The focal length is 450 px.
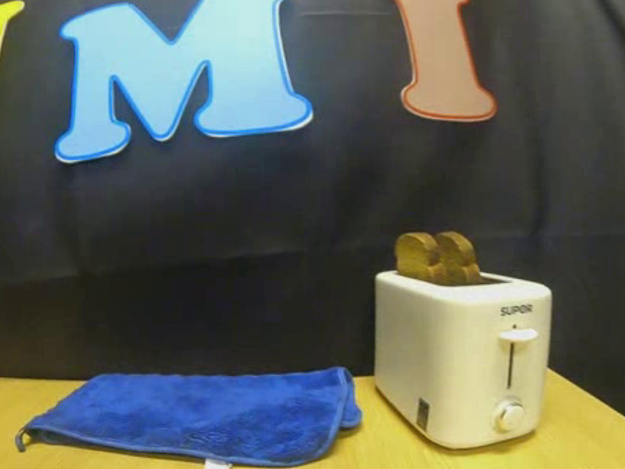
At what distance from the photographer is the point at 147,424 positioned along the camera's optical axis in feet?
1.245

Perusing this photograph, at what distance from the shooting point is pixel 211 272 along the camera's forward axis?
0.591 metres

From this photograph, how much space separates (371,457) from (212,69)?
0.597 metres

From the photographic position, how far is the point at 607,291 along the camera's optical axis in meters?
0.567

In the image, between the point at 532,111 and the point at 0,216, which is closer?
the point at 0,216

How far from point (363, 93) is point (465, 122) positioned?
0.545 ft

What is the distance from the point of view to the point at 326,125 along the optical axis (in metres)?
0.611

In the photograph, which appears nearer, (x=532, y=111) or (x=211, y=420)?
(x=211, y=420)

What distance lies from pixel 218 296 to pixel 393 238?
0.867 ft

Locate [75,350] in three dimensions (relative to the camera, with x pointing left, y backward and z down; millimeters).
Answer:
(359, -573, 190)

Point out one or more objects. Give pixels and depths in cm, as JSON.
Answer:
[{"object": "white toaster", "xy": [460, 358], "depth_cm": 35.8}, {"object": "blue cloth", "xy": [197, 416], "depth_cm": 40.1}]

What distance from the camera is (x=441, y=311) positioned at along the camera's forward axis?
0.378 m

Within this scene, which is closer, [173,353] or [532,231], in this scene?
[173,353]

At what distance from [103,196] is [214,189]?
16.1 centimetres

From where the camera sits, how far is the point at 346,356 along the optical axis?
0.612 metres

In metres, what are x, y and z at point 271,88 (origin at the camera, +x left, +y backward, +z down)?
(0.050, -0.600, -0.241)

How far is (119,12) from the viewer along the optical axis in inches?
22.90

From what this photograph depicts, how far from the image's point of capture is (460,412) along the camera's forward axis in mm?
354
